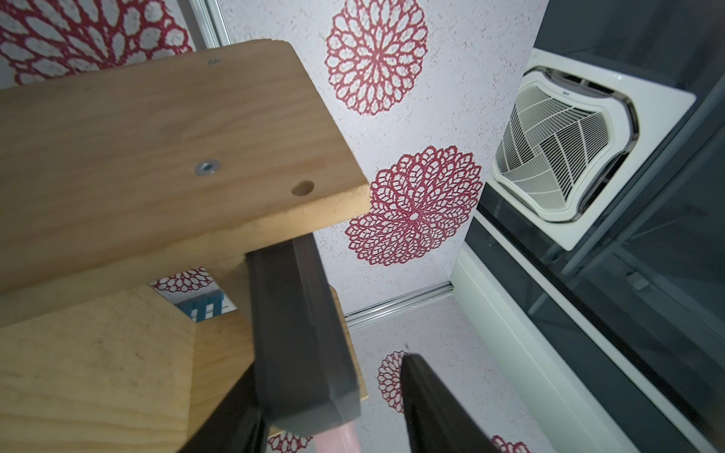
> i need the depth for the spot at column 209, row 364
41.1 cm
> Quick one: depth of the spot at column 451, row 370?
81.7 cm
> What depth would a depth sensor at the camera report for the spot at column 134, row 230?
8.2 cm
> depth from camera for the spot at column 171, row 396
34.2 cm
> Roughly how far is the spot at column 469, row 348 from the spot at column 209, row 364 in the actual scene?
79.7 cm
